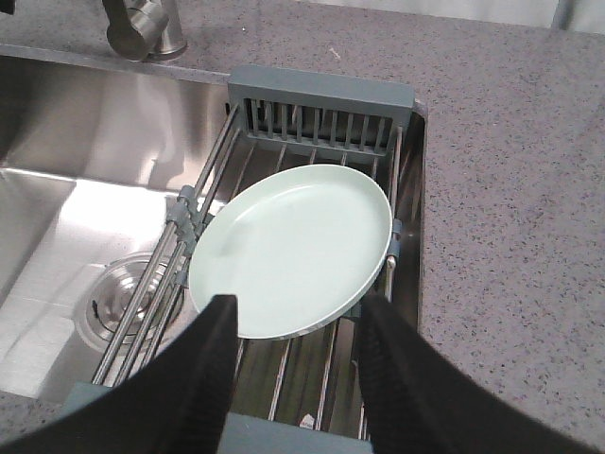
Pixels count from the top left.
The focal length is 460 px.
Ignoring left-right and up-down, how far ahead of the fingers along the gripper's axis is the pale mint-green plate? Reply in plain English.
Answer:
In the gripper's forward direction, the gap from the tips to the pale mint-green plate measures 24 centimeters.
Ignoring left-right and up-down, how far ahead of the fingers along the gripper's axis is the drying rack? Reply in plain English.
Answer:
In the gripper's forward direction, the gap from the tips to the drying rack measures 35 centimeters.
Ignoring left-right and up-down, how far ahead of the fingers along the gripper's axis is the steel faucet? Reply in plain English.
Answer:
In the gripper's forward direction, the gap from the tips to the steel faucet measures 36 centimeters.
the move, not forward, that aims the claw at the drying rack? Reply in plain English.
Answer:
The gripper is lined up with the drying rack once it moves 2 centimeters to the right and 1 centimeter up.
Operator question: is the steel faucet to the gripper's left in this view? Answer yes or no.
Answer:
yes
